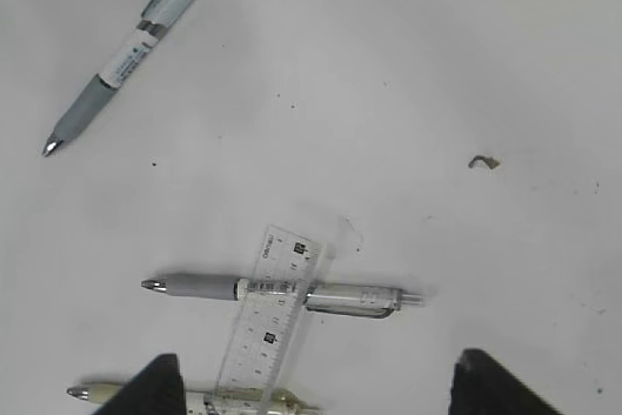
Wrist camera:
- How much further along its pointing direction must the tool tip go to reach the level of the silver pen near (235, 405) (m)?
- Approximately 0.149 m.
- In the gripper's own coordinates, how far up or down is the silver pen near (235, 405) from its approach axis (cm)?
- Down: 13.3 cm.
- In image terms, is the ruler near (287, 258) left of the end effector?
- Yes.
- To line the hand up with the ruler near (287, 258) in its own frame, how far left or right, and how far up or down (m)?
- Left: 0.011 m and down: 0.055 m.
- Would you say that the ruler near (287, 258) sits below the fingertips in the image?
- No.
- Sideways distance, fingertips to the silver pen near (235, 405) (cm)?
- Left: 4.0 cm.
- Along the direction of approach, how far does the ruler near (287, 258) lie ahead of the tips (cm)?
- Approximately 16.8 cm.
